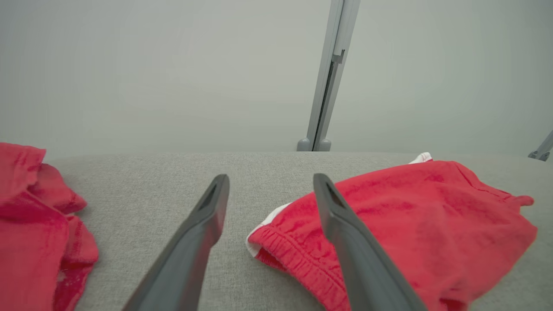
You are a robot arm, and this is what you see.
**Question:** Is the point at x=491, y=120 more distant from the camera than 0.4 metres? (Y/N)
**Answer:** Y

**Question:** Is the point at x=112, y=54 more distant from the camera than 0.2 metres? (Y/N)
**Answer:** Y

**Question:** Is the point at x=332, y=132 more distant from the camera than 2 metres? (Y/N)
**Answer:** N

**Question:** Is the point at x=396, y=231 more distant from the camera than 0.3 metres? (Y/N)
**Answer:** N

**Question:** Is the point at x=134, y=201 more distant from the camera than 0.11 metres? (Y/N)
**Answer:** Y

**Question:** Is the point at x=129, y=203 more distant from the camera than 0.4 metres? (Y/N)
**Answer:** N

